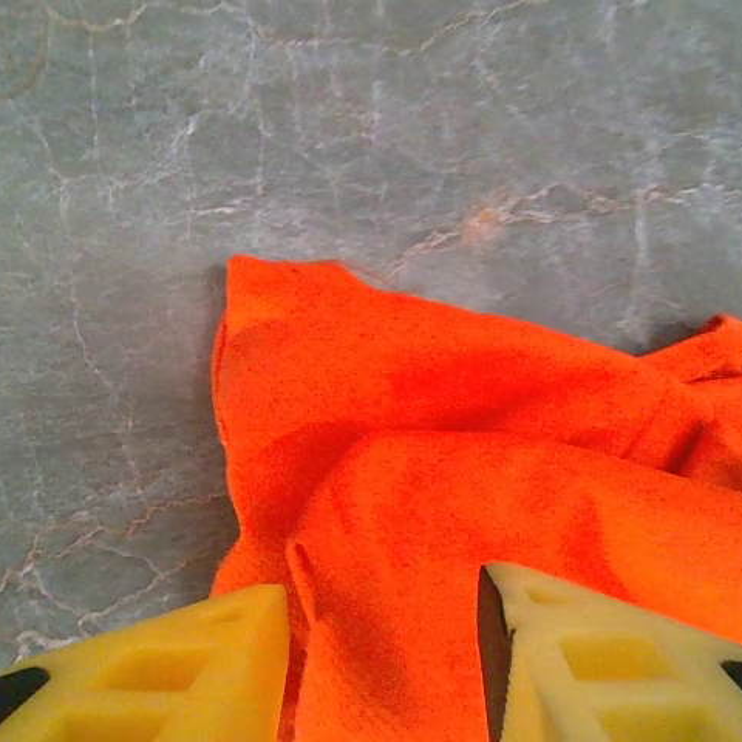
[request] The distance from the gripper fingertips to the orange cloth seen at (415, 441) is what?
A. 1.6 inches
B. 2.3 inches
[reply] A. 1.6 inches
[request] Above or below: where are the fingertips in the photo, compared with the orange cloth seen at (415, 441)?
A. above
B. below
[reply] B. below
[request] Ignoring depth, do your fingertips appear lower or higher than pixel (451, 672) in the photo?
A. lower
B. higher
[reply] B. higher
